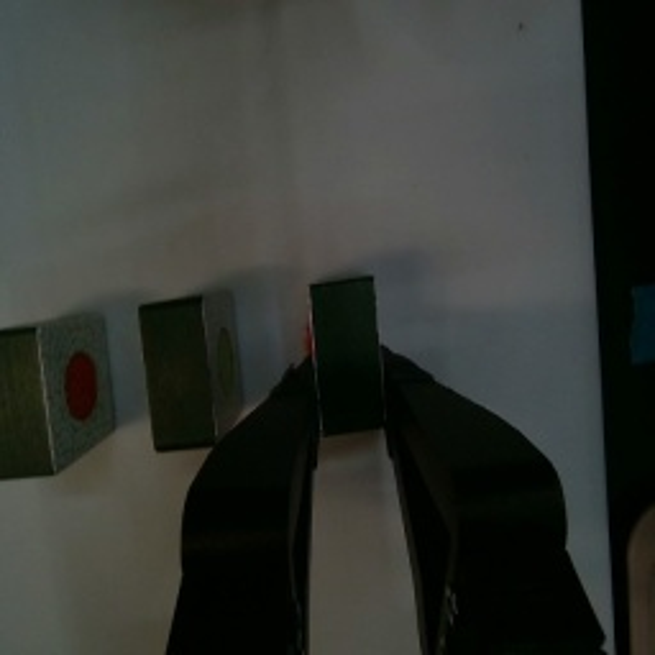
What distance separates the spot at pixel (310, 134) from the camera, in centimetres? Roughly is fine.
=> 15 centimetres
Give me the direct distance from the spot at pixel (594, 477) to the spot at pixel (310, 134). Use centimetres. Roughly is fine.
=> 15 centimetres
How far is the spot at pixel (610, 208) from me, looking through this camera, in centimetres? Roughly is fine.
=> 15 centimetres
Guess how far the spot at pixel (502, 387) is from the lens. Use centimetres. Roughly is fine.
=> 16 centimetres
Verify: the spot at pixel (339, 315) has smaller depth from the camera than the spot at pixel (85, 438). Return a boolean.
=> true
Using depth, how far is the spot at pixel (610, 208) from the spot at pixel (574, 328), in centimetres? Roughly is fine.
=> 4 centimetres
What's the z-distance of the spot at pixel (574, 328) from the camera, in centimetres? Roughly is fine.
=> 16 centimetres
